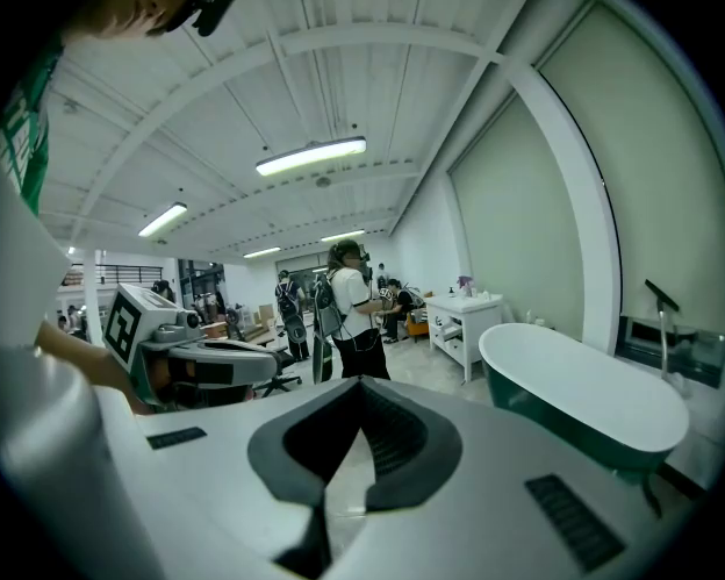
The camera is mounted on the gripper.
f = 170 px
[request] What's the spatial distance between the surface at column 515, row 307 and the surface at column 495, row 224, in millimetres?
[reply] 889 mm.
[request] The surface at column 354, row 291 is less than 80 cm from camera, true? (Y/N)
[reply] N.
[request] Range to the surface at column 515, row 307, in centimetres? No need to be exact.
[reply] 145 cm.
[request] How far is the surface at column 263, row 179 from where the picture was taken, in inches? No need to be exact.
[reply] 83 in.
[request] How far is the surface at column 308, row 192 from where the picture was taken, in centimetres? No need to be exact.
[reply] 255 cm.
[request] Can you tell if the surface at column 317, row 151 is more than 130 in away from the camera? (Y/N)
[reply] N.
